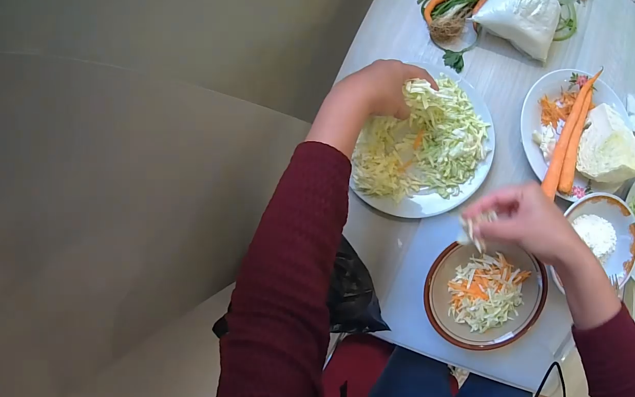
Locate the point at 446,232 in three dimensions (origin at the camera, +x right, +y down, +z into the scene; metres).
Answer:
(0.190, 0.047, 0.440)

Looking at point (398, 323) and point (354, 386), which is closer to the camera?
point (398, 323)

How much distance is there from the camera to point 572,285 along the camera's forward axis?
0.747 feet

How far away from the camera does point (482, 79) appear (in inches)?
15.86

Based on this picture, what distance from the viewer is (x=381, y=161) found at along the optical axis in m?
0.433

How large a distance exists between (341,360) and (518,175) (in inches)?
28.37

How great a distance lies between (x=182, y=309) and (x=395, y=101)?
14.08 inches

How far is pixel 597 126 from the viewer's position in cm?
31.2

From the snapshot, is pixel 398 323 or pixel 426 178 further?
pixel 398 323

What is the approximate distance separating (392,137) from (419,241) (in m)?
0.163

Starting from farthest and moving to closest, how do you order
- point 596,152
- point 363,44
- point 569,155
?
point 363,44
point 569,155
point 596,152

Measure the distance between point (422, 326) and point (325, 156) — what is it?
13.57 inches

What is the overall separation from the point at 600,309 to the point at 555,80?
12.97 inches

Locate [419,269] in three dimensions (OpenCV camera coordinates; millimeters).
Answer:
(156, 107, 457)

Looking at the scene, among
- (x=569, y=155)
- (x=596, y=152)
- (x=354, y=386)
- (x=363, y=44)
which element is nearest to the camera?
(x=596, y=152)

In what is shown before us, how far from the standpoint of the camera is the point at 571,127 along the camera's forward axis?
0.338 meters

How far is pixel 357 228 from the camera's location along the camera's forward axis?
1.577 feet

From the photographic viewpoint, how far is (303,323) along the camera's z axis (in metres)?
0.245

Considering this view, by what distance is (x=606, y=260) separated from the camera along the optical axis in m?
0.334

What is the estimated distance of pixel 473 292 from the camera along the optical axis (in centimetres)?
39.0

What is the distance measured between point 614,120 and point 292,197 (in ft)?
1.477

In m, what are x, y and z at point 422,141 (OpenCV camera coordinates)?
(0.145, -0.084, 0.426)

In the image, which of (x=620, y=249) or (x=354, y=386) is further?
(x=354, y=386)
